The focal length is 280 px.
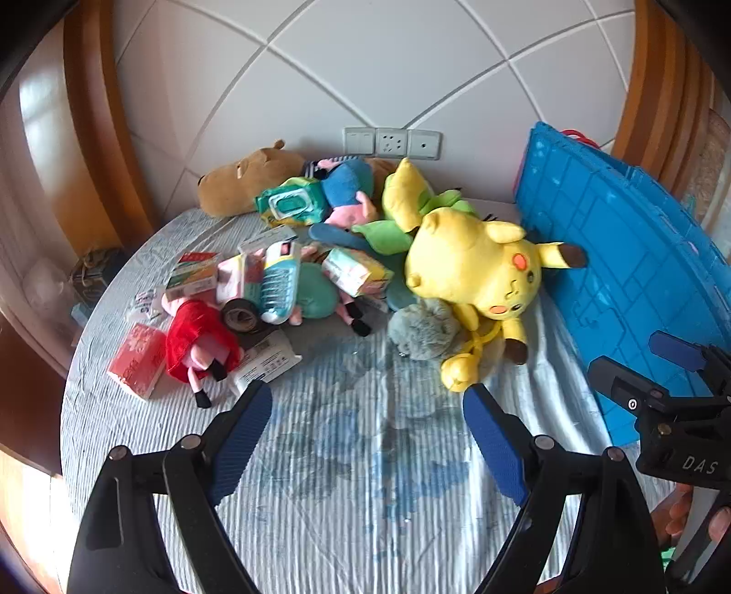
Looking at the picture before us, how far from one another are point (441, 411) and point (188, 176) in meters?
0.882

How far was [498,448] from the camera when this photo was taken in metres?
0.080

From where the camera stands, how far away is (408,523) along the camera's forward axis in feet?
0.865

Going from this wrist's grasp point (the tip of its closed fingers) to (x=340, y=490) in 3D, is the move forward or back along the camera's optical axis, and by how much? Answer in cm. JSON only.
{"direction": "forward", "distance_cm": 16.2}

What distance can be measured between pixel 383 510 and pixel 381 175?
623mm

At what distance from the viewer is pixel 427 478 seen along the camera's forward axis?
0.301 metres

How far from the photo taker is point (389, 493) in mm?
290

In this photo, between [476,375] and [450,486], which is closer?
[450,486]

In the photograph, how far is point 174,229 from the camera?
0.635 meters

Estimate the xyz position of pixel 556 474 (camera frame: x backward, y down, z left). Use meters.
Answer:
(-0.057, 0.048, -0.056)

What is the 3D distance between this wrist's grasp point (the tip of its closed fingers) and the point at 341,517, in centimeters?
25.6

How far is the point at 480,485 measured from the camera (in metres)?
0.289

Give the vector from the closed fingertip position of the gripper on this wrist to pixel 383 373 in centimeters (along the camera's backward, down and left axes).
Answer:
(-26.4, 5.6, -2.7)

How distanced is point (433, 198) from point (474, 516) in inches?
19.98

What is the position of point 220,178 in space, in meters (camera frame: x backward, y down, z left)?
(-0.560, -0.316, 0.348)

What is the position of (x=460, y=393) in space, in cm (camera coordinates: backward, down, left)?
(-37.5, 12.0, -13.6)

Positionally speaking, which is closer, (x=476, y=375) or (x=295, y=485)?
(x=295, y=485)

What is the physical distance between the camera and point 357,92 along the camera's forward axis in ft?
1.753

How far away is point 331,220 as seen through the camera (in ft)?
1.782

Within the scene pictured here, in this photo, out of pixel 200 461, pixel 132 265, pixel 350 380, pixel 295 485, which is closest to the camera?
pixel 200 461

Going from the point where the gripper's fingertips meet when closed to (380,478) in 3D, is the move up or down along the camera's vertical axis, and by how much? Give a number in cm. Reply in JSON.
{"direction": "down", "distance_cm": 17.4}

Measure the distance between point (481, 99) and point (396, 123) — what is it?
246 mm

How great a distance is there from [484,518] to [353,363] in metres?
0.289

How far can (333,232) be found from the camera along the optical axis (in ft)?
1.682

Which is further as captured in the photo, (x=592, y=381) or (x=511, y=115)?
(x=511, y=115)

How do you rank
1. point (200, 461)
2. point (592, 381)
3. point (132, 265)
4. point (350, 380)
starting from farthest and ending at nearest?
point (132, 265) → point (350, 380) → point (592, 381) → point (200, 461)

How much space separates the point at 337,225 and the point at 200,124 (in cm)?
51.3
